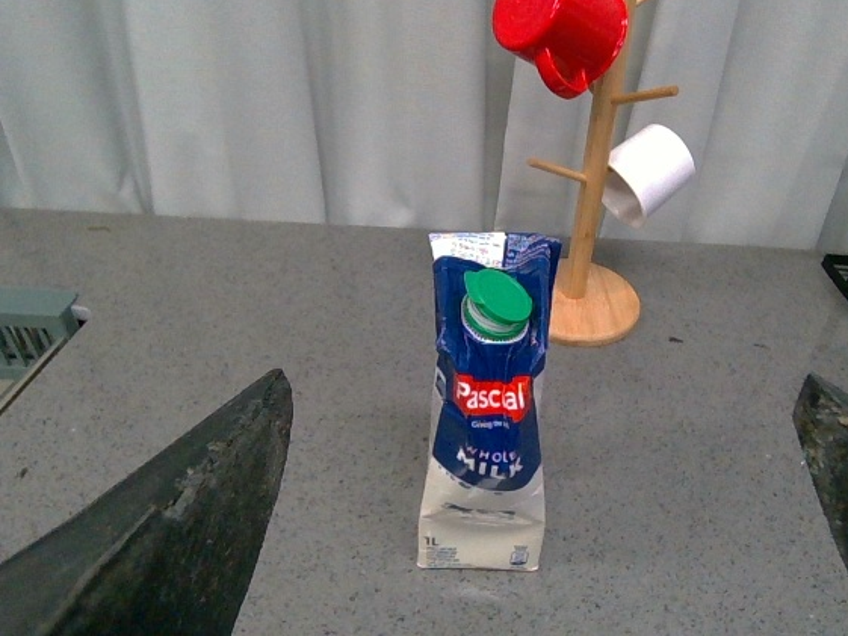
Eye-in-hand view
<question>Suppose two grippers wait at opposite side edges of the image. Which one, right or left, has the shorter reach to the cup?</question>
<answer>Right.</answer>
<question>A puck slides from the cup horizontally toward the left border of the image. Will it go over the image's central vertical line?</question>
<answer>Yes.</answer>
